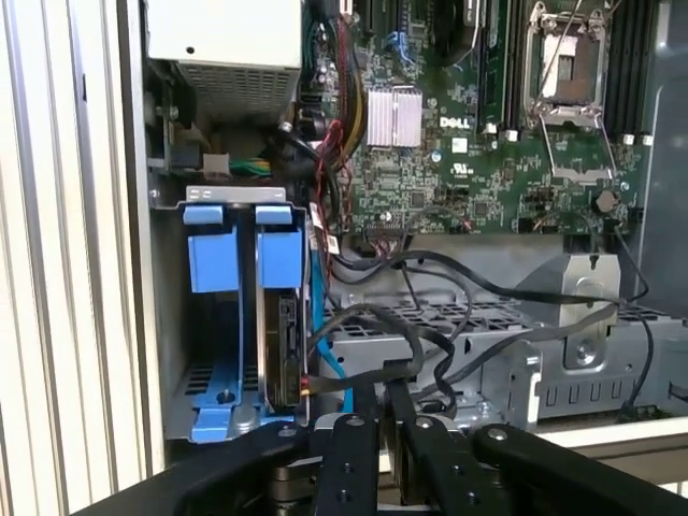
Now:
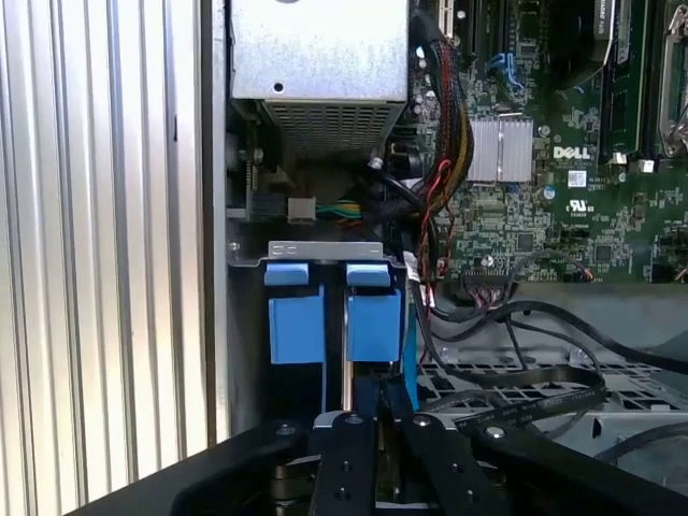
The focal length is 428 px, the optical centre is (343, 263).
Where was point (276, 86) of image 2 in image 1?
[188, 49]
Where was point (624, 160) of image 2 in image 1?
[494, 130]
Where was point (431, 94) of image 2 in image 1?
[333, 65]
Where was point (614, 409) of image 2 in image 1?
[481, 330]
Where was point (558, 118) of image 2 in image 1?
[443, 92]
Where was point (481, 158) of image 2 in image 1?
[378, 125]
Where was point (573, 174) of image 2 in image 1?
[456, 141]
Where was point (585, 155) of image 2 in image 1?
[465, 125]
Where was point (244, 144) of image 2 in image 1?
[160, 101]
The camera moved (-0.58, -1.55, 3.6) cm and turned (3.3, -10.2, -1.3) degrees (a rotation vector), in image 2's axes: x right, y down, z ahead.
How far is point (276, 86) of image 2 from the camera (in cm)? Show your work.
Same point in image 1: (188, 49)
Lens distortion: small
Corrected for the turn = (188, 49) rotated by (-3.3, 10.2, 1.3) degrees = (277, 85)
Disparity in x = 277 - 276 = 1 px, too small to triangulate
Estimated depth ~ 14.9 cm
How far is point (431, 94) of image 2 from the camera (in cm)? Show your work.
Same point in image 1: (333, 65)
Lens distortion: small
Corrected for the turn = (333, 65) rotated by (-3.3, 10.2, 1.3) degrees = (413, 93)
Disparity in x = 413 - 431 = -18 px
Pixels from centre = 413 - 343 = 70 px
Depth = (focal length * move right - pixels from centre * move ahead) / disparity = (428 * (-0.58) - 70 * 3.6) / (-18) = (-248.24 - 252) / (-18) = -500.24 / (-18) = 27.8 cm
